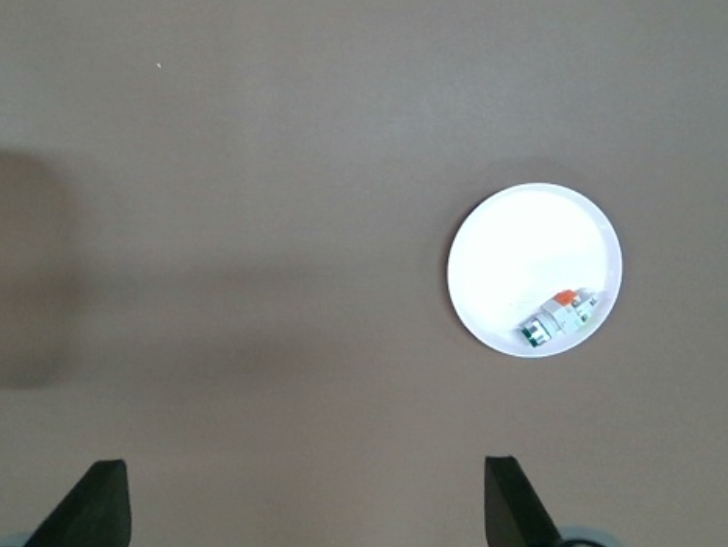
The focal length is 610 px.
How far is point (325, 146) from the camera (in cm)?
63.0
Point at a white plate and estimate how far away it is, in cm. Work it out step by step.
Location: (536, 239)
Edge pixels: (535, 185), (535, 357)
Apparent size = 357 - 185 = 172 px
Actual size: about 18.2 cm
Distance from the camera = focal length * actual size / apparent size = 610 * 18.2 / 172 = 64.5 cm
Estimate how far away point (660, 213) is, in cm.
64.4
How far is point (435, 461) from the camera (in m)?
0.671
